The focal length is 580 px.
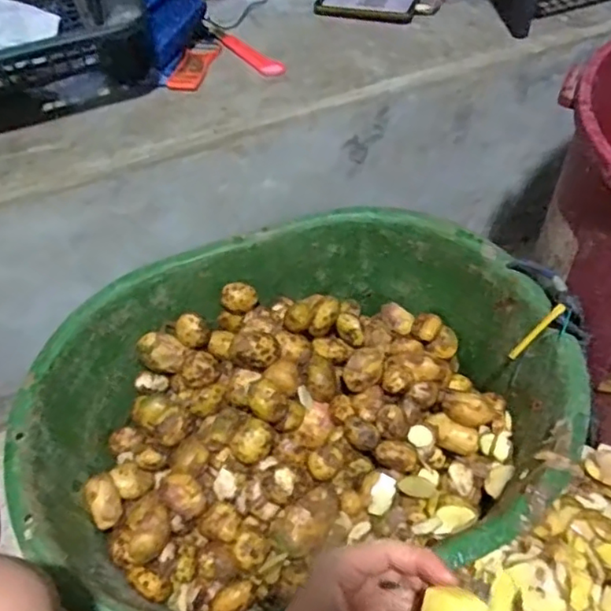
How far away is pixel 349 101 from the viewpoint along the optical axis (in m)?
0.813

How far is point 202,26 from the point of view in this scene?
0.949 meters

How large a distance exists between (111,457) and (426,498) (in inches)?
18.49

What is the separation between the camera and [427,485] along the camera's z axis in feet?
2.522

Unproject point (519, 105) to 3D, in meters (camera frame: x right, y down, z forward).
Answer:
(0.345, -0.323, 0.940)

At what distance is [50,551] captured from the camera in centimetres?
62.7

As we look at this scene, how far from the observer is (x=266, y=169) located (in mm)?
848

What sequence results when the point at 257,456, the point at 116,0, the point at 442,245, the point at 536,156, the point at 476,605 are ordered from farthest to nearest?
1. the point at 536,156
2. the point at 442,245
3. the point at 257,456
4. the point at 116,0
5. the point at 476,605

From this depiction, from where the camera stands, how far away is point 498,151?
3.321 feet

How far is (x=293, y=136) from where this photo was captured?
0.823 meters

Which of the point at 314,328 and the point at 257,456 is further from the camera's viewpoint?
the point at 314,328

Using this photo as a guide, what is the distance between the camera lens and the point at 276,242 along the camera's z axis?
0.891 m

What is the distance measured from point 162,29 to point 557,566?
2.901 ft

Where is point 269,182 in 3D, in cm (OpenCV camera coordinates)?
(-5.4, -18.4, 87.1)

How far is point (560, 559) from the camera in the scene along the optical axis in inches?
27.55

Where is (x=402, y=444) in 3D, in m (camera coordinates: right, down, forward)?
(0.135, 0.193, 0.807)

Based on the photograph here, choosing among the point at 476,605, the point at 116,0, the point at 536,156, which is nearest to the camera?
the point at 476,605

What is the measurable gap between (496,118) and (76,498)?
33.15 inches

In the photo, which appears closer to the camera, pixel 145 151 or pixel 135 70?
pixel 145 151

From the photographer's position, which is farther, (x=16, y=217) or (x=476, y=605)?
(x=16, y=217)

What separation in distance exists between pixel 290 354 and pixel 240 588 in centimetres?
32.1

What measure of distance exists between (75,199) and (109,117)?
142 mm

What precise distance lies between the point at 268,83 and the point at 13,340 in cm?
55.5
